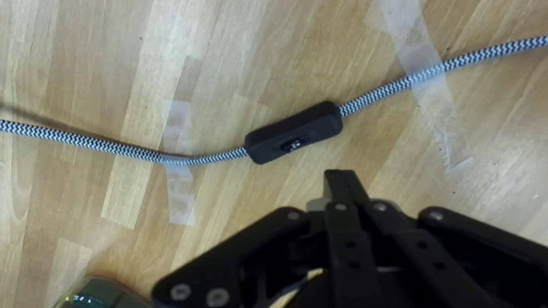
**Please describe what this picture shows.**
A patterned cord with a black inline switch is held by strips of clear tape on a wood-grain surface, with a black gripper at the bottom of the view.

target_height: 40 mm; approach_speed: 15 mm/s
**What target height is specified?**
The specified target height is 40 mm.

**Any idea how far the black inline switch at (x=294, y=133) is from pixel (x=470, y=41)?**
4.2 inches.

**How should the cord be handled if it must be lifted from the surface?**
Peel the tape off gently first.

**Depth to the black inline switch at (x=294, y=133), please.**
7.4 inches.

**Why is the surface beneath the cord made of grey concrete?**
The surface is not grey concrete; it has a light brown wood-grain appearance.

